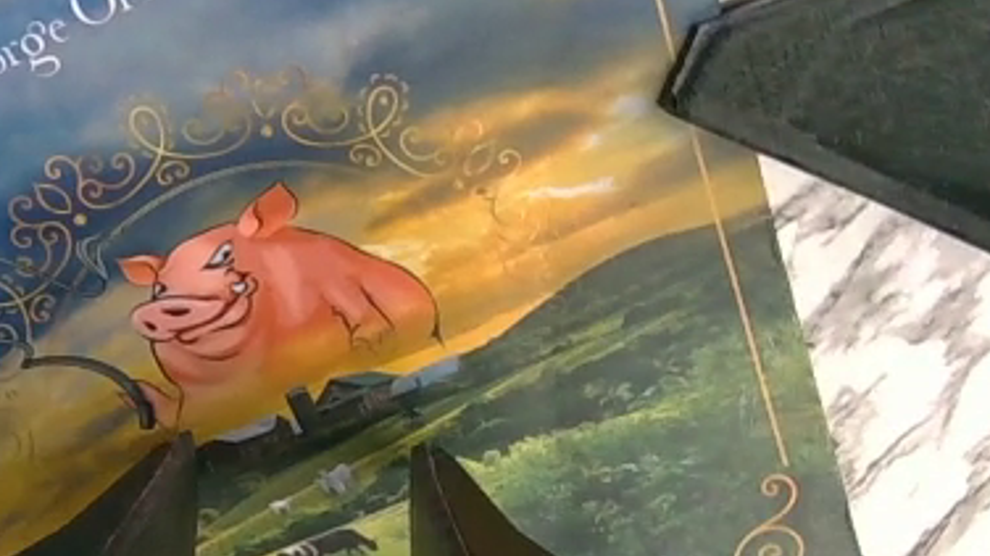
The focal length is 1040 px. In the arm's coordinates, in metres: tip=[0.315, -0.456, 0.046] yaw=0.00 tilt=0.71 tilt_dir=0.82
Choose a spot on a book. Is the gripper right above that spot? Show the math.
Book: at (288, 88)
Going straight down, the gripper lands at: (239, 412)
Offset right in the image: about 0.010 m
Offset up in the image: about 0.050 m
Image right, in the arm's axes = (cos(yaw), sin(yaw)) = (cos(0.00), sin(0.00)) = (1.000, 0.000)
Image up, in the arm's axes = (-sin(yaw), cos(yaw)) = (0.000, 1.000)
Move = offset right * image right + offset up * image up = 0.010 * (1.000, 0.000) + 0.050 * (0.000, 1.000) = (0.010, 0.050) m
Target = tip + move = (0.315, -0.456) + (0.010, 0.050) = (0.325, -0.406) m
Distance to move = sqrt(0.010^2 + 0.050^2) = 0.051 m
Lined up (within 0.02 m)? 0.051 >= 0.02, so no
